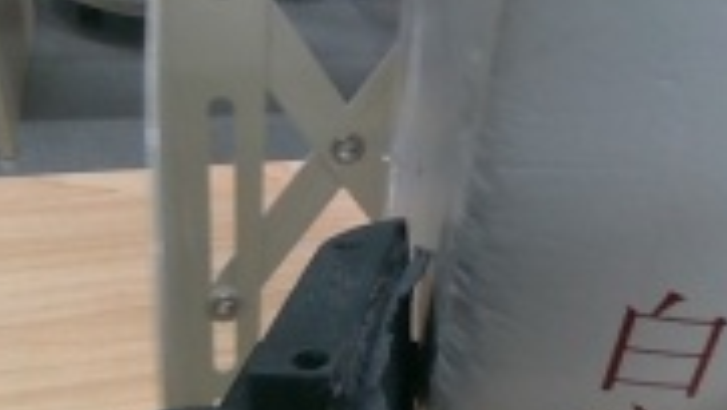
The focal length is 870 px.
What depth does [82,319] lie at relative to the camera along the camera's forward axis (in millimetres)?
333

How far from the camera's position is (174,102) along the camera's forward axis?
224mm

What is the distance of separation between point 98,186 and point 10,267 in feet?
0.208

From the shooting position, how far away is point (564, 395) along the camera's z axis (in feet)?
0.254

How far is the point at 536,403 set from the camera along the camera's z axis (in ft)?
0.257

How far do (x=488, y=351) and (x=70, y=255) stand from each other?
1.026ft

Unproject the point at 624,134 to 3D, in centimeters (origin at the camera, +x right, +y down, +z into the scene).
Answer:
(2.0, -0.5, 6.4)

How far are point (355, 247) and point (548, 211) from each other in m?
0.031

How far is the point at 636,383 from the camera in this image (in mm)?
76

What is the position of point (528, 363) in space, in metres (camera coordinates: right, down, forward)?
(0.015, 0.014, 0.076)

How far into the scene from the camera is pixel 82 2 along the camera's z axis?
6.967 feet

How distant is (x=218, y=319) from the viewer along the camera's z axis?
26.3 cm

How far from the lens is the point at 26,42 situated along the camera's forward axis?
1867 millimetres

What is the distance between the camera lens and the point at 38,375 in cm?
30.9

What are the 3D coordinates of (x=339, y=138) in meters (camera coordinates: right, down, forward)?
(-0.006, -0.018, 0.250)
